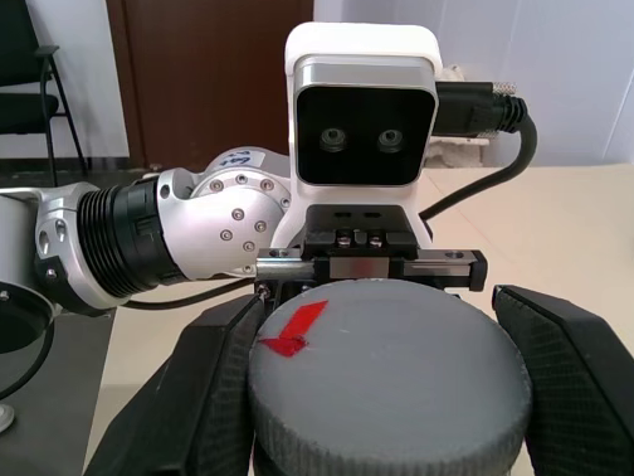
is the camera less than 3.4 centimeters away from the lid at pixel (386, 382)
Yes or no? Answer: No.
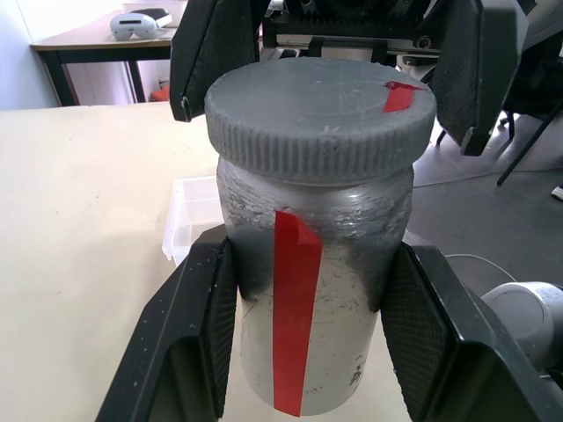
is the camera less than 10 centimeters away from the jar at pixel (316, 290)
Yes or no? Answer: Yes.
